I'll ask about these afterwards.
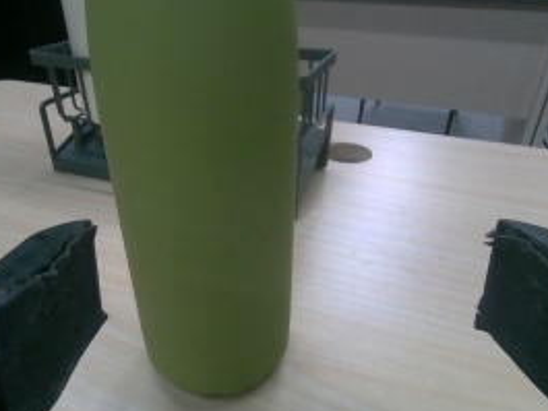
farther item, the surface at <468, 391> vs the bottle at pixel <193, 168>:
The surface at <468, 391>.
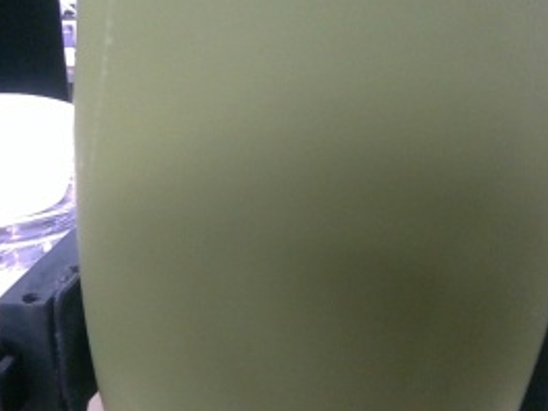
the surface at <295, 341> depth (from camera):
5.6 centimetres.
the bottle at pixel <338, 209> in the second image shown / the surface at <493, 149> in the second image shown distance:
1.8 centimetres.
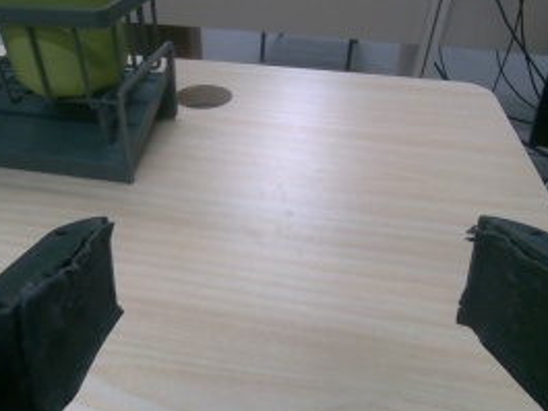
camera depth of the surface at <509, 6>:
135.9 centimetres.
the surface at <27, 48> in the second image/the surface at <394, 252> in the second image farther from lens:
The surface at <27, 48> in the second image.
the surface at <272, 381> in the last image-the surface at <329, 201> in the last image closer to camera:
The surface at <272, 381> in the last image.
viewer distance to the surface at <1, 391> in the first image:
6.1 centimetres.
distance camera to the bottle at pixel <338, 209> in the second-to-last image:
5.0 centimetres.
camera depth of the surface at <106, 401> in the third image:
16.8 centimetres.
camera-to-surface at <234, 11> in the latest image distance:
152.6 centimetres.
